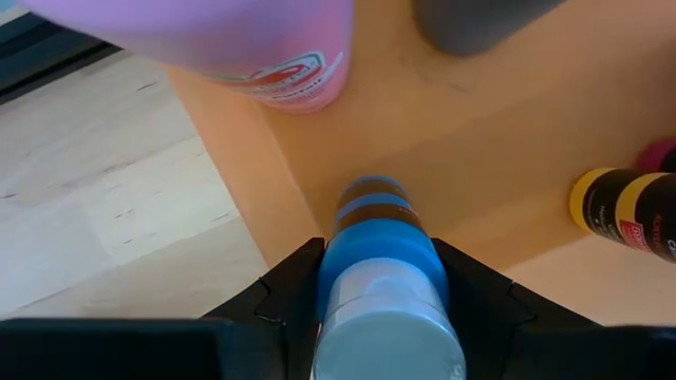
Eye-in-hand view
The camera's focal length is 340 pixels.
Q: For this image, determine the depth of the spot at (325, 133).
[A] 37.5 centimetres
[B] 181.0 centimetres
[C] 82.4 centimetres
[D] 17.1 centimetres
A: D
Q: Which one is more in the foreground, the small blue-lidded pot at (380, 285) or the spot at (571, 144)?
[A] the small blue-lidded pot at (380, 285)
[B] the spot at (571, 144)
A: A
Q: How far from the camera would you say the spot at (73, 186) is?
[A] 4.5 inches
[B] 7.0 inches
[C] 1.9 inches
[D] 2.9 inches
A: B
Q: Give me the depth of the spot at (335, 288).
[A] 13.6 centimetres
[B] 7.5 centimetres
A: B
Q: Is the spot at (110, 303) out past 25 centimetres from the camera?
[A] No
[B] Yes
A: A
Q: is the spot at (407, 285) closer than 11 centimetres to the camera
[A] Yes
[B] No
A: A
